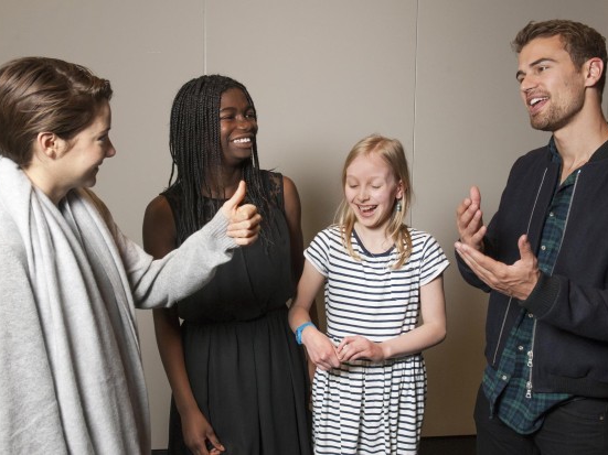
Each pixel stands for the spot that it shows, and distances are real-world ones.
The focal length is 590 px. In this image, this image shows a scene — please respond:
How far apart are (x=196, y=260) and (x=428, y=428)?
7.31ft

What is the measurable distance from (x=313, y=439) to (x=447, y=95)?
1.89 metres

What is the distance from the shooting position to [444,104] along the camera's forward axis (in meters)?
2.91

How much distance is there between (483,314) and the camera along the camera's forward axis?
121 inches

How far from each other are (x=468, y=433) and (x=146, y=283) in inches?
93.2

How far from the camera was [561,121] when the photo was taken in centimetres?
157

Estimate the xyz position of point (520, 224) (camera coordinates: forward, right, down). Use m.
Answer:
(1.69, 0.63, -0.01)

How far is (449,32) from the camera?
286cm

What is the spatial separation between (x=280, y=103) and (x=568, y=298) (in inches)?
70.1

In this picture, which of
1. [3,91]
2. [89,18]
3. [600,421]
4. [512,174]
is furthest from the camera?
[89,18]

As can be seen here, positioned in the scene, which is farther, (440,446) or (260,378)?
(440,446)

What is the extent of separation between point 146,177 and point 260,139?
0.57m

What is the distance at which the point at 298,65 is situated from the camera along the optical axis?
277 centimetres

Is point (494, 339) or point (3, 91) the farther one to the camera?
point (494, 339)

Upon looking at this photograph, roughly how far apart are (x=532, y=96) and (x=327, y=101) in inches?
52.6

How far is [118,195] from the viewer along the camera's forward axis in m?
2.79

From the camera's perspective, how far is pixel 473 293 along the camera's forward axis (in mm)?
3051

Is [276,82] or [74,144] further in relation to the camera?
[276,82]

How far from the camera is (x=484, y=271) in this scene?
1.39m

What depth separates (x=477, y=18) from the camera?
2876mm

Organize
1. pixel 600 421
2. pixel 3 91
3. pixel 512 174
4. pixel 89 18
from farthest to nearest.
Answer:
pixel 89 18
pixel 512 174
pixel 600 421
pixel 3 91

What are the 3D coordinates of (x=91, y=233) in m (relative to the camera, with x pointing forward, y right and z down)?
(1.29, -0.47, 0.01)

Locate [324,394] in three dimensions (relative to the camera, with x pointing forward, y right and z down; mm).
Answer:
(1627, 58, 466)
